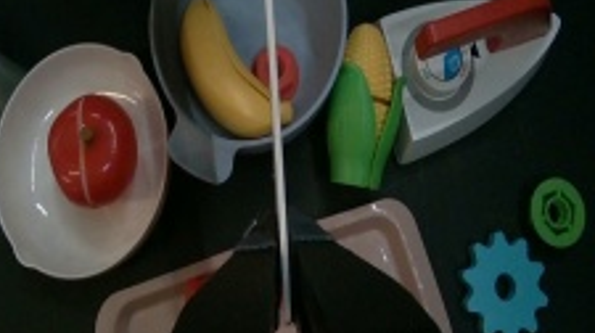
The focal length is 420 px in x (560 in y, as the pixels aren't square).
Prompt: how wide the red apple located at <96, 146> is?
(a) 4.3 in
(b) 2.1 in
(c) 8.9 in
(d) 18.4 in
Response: (b)

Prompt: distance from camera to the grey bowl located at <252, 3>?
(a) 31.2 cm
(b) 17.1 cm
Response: (a)

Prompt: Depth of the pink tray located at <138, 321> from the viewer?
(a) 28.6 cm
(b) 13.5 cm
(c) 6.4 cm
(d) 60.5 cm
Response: (a)

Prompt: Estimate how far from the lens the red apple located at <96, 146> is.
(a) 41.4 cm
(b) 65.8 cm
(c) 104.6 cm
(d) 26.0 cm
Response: (d)

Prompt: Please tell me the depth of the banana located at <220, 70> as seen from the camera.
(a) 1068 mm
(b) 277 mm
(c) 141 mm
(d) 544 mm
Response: (b)

